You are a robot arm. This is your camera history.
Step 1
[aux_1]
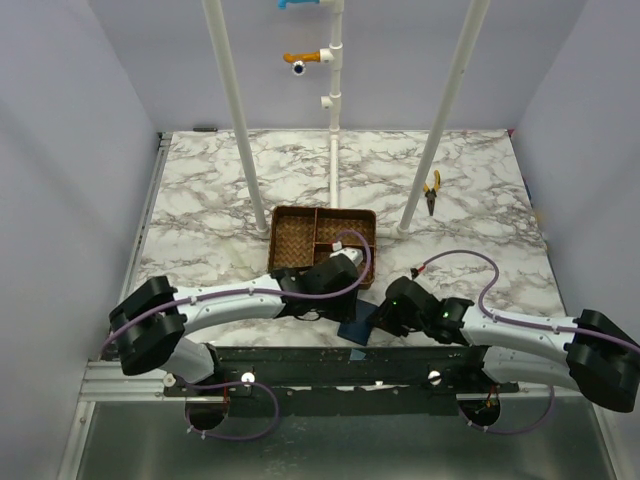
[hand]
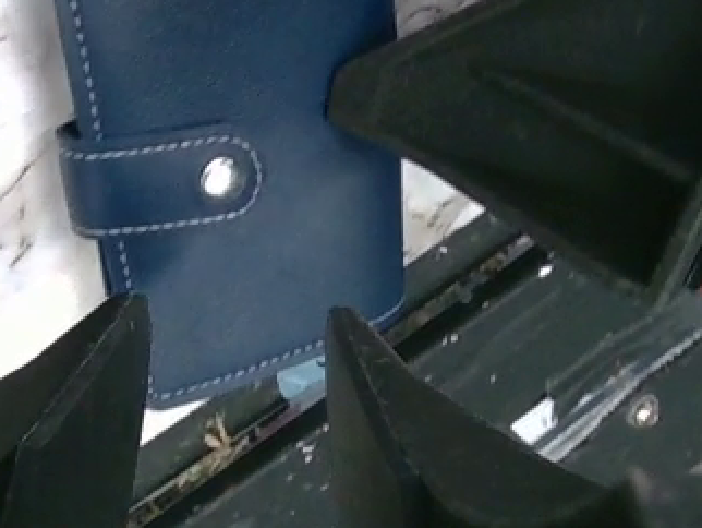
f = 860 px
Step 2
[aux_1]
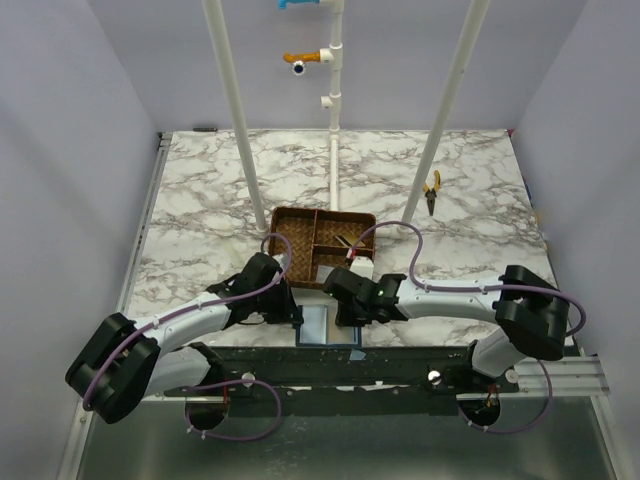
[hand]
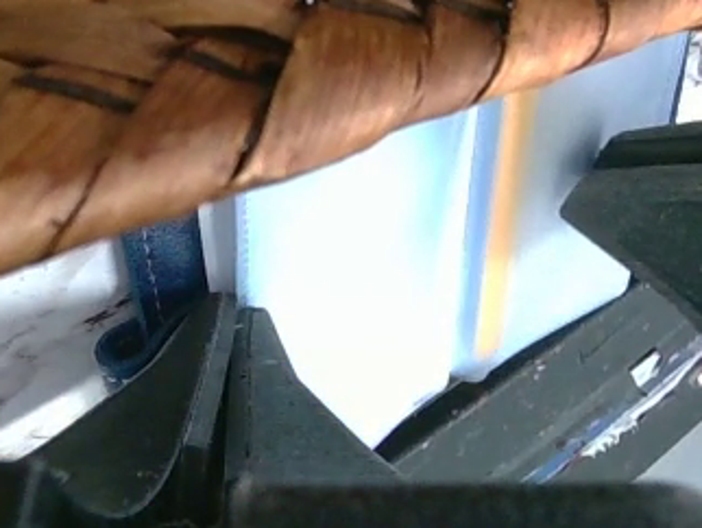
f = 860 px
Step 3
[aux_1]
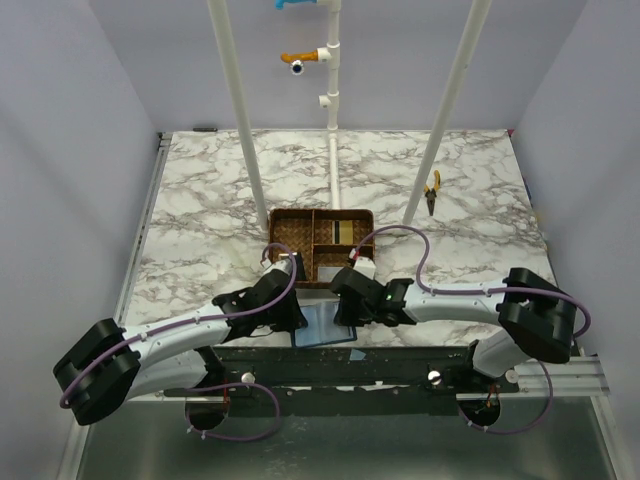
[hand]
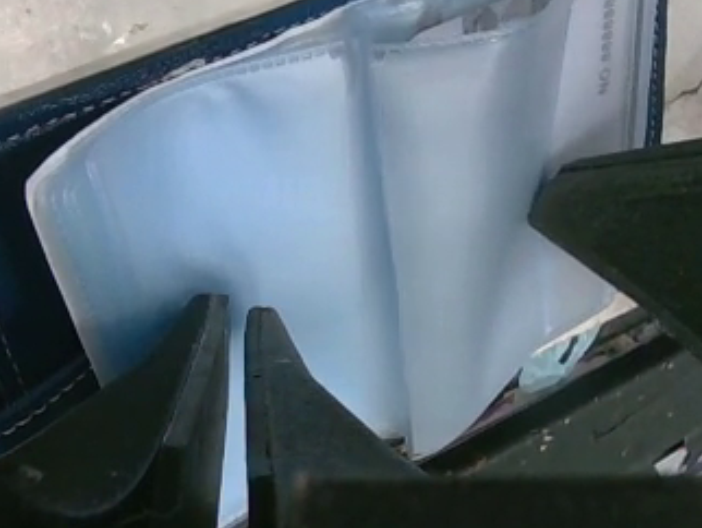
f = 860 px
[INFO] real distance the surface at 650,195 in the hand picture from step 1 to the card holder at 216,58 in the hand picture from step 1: 86 mm
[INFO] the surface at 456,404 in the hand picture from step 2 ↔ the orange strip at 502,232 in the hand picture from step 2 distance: 69 mm
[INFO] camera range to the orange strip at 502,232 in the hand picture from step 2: 204 mm
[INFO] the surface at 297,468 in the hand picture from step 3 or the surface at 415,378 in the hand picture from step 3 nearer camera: the surface at 297,468 in the hand picture from step 3
